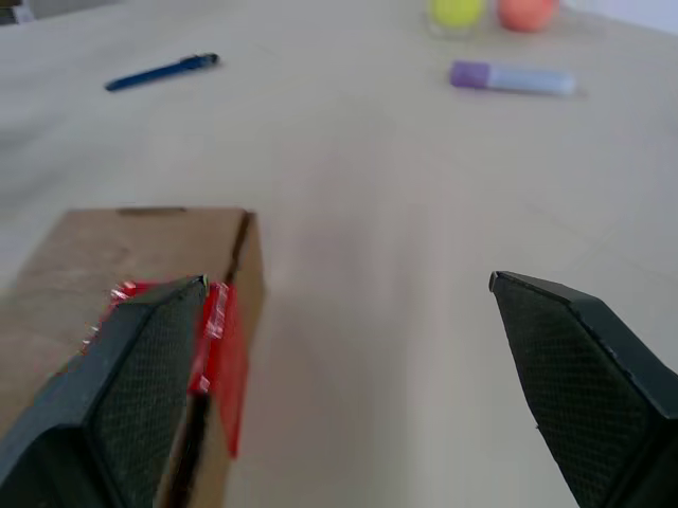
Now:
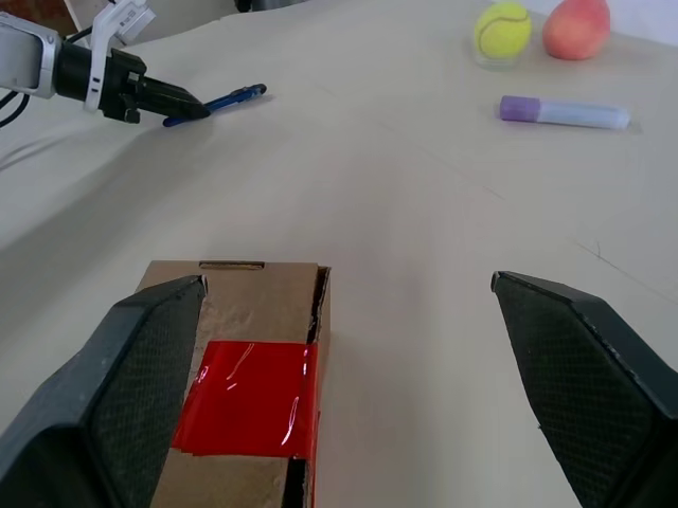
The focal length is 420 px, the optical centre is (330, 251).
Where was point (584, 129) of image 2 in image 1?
[533, 95]
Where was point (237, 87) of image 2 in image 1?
[186, 54]
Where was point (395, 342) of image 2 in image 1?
[333, 297]
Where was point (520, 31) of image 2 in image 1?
[474, 3]
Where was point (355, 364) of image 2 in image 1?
[290, 319]
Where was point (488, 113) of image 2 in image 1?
[441, 80]
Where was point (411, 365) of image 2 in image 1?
[347, 319]
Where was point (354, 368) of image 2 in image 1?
[288, 323]
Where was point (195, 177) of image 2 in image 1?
[135, 141]
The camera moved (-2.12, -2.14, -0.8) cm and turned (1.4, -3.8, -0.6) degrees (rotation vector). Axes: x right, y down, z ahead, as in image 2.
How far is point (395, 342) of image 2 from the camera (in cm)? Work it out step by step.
Same point in image 1: (333, 297)
Lens distortion: small
Without the rotation = (333, 297) rotated by (-1.4, 3.8, 0.6) degrees = (360, 308)
Shift in x = 360 − 395 = -35 px
Pixels from centre = 360 − 330 = 30 px
Depth = (focal length × move right − pixels from centre × move ahead) ÷ shift = (420 × (-2.12) − 30 × (-0.8)) ÷ (-35) = (-890.4 − (-24)) ÷ (-35) = -866.4 ÷ (-35) = 24.8 cm
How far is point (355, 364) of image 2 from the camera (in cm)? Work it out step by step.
Same point in image 1: (290, 319)
Lens distortion: small
Without the rotation = (290, 319) rotated by (-1.4, 3.8, 0.6) degrees = (317, 329)
Shift in x = 317 − 355 = -38 px
Pixels from centre = 317 − 330 = -13 px
Depth = (focal length × move right − pixels from centre × move ahead) ÷ shift = (420 × (-2.12) − (-13) × (-0.8)) ÷ (-38) = (-890.4 − 10.4) ÷ (-38) = -900.8 ÷ (-38) = 23.7 cm
